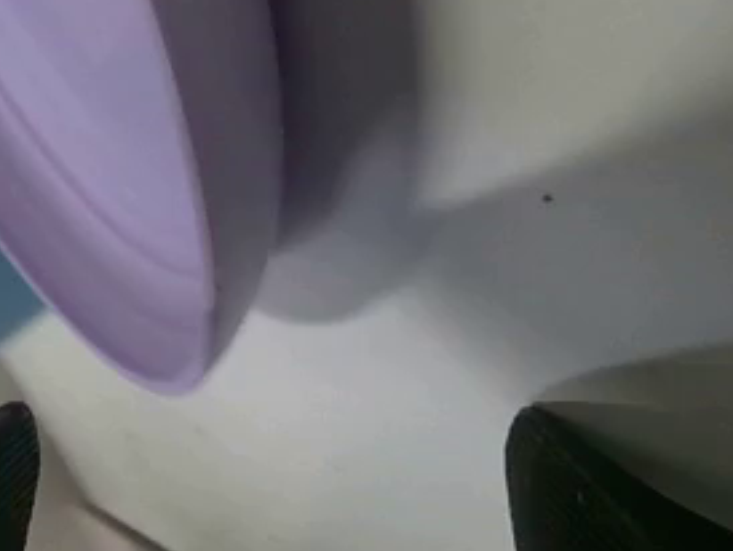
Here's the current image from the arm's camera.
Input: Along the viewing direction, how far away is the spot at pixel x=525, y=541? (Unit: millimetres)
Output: Close to 142 mm.
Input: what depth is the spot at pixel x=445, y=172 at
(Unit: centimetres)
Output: I'd say 13.2 cm.
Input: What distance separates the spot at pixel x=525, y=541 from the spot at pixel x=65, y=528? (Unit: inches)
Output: They're about 25.9 in apart.
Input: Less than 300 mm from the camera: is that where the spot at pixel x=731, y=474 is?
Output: yes
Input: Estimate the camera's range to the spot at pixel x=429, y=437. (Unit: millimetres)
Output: It's about 179 mm away.
